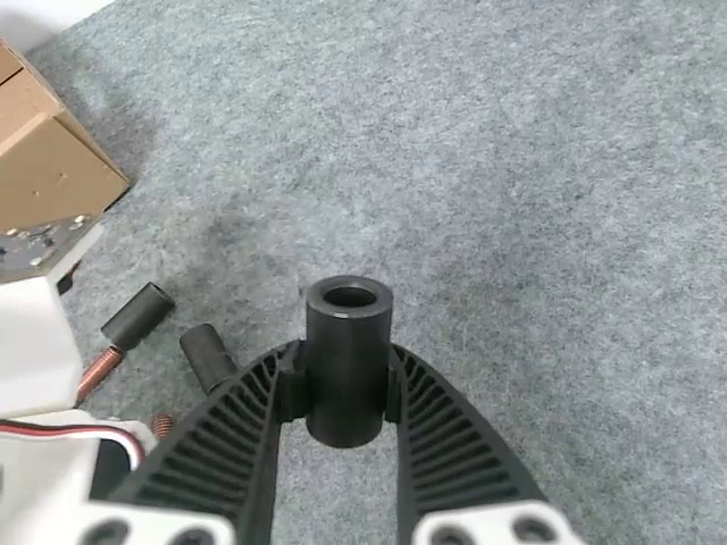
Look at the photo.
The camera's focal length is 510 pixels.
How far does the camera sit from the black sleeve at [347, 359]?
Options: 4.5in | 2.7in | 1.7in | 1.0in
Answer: 4.5in
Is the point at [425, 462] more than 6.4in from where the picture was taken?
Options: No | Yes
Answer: No
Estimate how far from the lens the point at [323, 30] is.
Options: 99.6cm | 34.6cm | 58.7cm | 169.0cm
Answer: 34.6cm
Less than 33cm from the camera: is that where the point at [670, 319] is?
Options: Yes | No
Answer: Yes
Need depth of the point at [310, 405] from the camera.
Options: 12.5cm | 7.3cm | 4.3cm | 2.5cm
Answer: 12.5cm
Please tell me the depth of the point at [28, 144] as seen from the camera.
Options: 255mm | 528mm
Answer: 255mm
